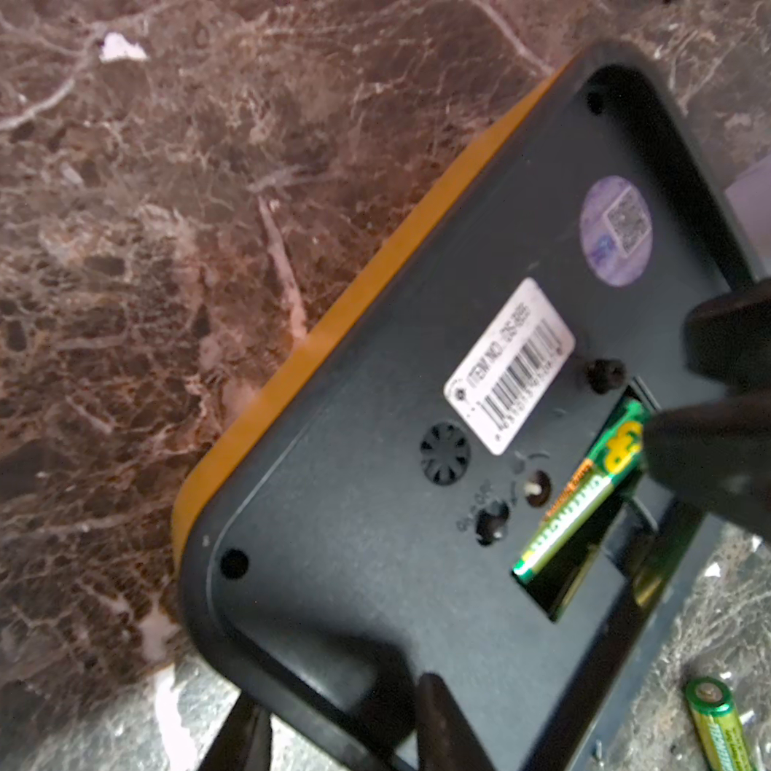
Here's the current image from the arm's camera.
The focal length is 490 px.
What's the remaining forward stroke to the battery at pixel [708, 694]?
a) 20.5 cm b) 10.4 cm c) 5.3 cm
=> c
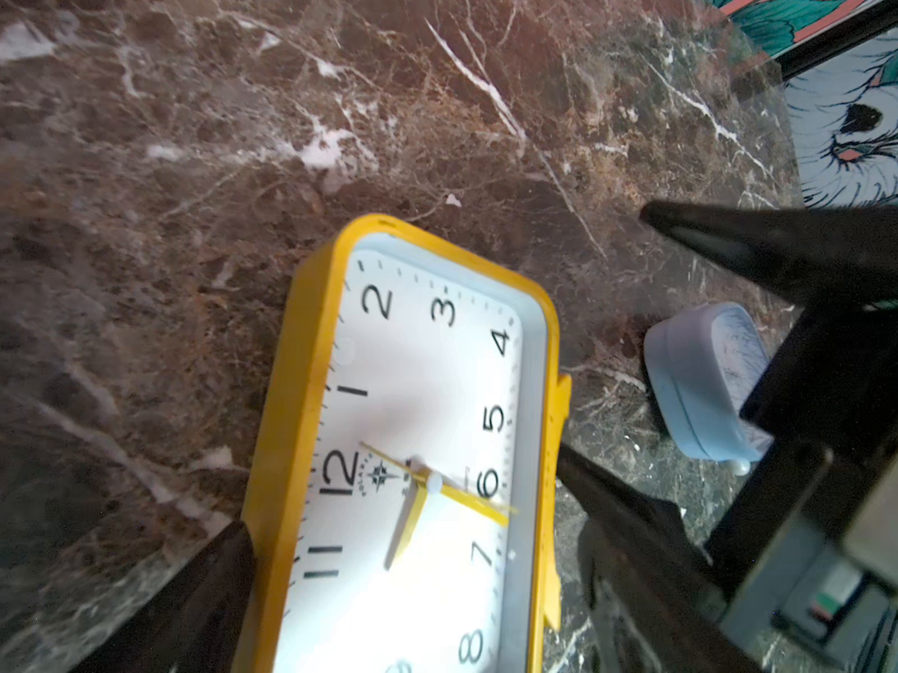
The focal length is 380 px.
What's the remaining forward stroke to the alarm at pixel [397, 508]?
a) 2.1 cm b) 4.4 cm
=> a
